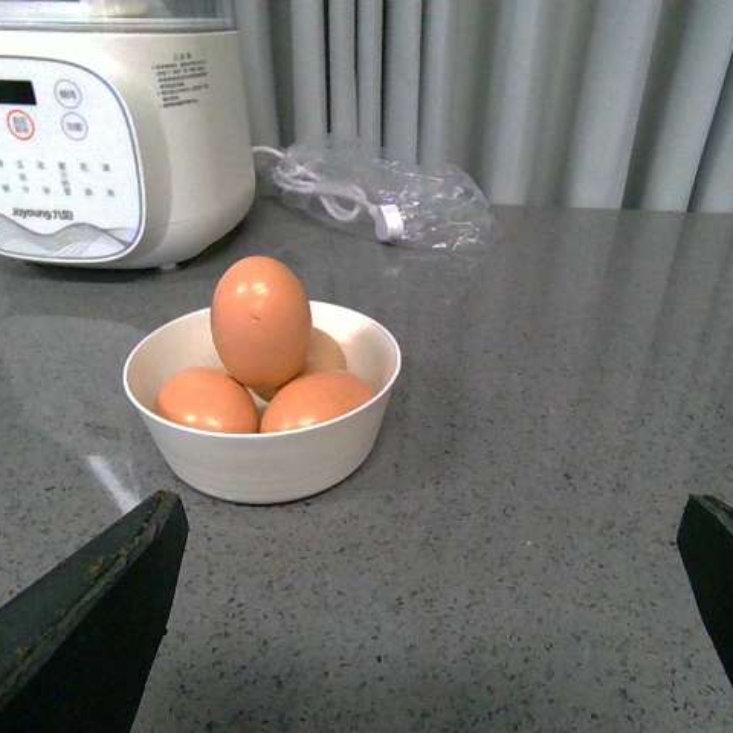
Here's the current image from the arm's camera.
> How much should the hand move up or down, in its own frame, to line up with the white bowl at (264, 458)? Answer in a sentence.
The gripper should go 71 mm down.
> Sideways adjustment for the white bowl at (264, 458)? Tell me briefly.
Just about 48 mm left.
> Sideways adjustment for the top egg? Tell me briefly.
Just about 53 mm left.
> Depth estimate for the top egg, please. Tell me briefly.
About 243 mm from the camera.
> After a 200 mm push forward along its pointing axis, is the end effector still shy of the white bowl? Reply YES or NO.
NO
